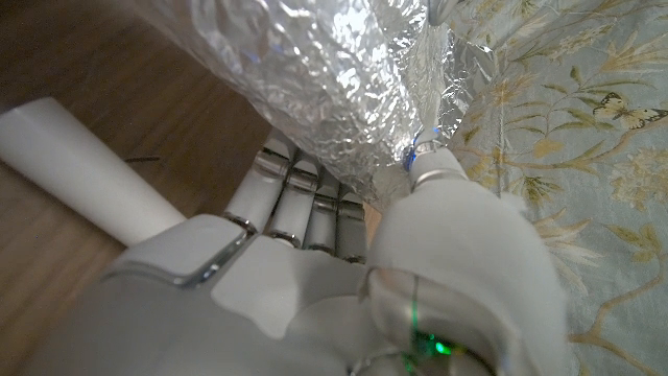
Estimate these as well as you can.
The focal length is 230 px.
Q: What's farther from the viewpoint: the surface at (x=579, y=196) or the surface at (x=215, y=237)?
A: The surface at (x=579, y=196) lies farther out.
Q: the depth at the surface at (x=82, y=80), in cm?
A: Approximately 11.4 cm.
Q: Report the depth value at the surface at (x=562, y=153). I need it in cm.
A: Looks like 41.3 cm.
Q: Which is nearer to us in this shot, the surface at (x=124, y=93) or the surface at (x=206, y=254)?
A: The surface at (x=206, y=254) is in front.
